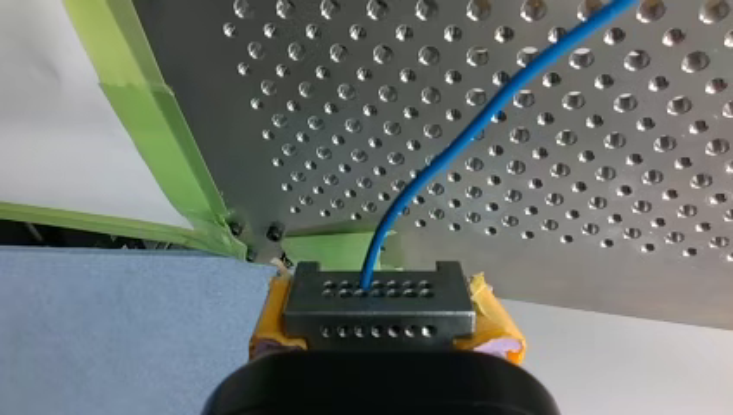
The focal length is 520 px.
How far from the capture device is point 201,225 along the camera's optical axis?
37.9 centimetres

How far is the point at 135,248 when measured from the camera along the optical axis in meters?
0.43

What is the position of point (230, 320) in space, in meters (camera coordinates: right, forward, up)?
(-0.121, 0.456, -0.086)

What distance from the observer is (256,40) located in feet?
0.79

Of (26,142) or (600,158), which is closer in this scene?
(600,158)

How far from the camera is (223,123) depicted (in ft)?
0.95

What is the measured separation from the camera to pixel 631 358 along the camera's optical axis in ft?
1.24

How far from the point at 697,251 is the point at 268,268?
0.28 metres

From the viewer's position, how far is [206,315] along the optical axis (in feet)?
1.49

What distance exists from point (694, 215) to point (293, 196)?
0.22m

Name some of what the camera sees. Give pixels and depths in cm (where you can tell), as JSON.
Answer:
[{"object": "perforated table", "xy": [604, 199], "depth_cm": 26.5}, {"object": "blue cable", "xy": [484, 121]}]

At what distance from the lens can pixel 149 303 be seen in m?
0.45

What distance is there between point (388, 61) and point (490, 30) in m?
0.05

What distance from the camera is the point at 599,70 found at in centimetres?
21.1

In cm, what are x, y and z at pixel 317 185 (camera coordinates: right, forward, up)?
(-3.1, 30.9, 2.2)

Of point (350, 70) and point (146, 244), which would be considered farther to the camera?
point (146, 244)

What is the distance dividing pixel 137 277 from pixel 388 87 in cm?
29.3

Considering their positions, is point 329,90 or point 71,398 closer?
point 329,90
